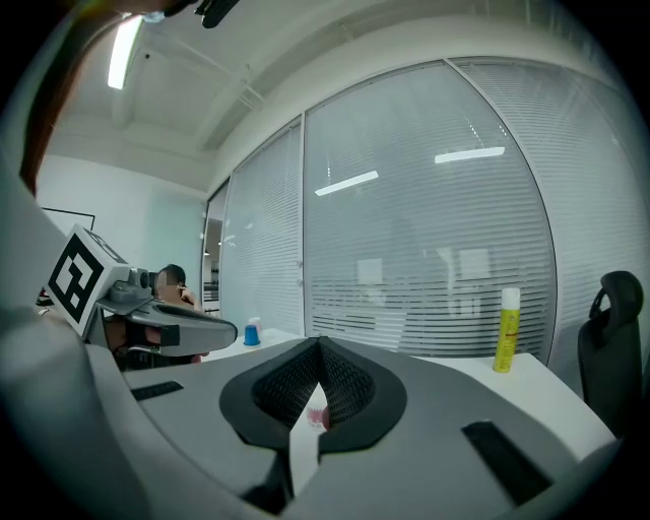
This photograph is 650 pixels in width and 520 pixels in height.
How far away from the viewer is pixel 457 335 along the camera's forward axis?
1.283 ft

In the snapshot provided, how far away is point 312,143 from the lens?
2.733 ft

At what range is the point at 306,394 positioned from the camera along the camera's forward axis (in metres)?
0.078

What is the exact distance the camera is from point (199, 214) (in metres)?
1.899

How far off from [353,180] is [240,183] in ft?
4.129

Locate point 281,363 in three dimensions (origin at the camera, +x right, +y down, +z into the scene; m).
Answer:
(-0.021, 0.052, 0.067)

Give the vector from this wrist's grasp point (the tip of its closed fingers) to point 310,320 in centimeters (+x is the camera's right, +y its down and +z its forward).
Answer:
(-5.7, 24.4, 62.1)

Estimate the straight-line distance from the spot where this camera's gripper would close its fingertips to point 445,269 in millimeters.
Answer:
540

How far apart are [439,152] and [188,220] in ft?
9.086

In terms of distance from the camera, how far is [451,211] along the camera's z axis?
0.438 metres

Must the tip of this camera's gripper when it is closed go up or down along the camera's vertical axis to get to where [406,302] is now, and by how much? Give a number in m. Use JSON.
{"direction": "down", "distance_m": 0.098}

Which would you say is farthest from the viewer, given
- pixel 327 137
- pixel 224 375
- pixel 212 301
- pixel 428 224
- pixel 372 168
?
pixel 212 301

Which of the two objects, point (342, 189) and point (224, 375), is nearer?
point (224, 375)

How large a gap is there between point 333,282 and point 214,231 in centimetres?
198.6

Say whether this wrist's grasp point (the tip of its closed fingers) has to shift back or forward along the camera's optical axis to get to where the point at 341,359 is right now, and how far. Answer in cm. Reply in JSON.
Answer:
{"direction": "back", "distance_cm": 3.2}

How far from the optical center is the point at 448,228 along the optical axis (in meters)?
0.443

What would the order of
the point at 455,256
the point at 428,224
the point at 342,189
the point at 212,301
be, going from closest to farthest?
the point at 455,256
the point at 428,224
the point at 342,189
the point at 212,301

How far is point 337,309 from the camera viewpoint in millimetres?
656

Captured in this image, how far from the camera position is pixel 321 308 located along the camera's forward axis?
2.296 ft

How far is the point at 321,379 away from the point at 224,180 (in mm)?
2215

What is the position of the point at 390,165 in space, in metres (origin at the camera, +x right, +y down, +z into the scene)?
(0.289, -0.410, 0.568)

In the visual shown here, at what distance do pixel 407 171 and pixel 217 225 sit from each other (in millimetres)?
2148

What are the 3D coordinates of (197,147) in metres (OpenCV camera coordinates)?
(-2.180, -1.954, 1.851)

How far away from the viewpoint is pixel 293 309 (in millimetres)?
786

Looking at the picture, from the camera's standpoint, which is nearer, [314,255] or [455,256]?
[455,256]

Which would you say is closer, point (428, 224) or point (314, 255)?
point (428, 224)

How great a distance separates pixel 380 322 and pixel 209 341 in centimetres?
56.9
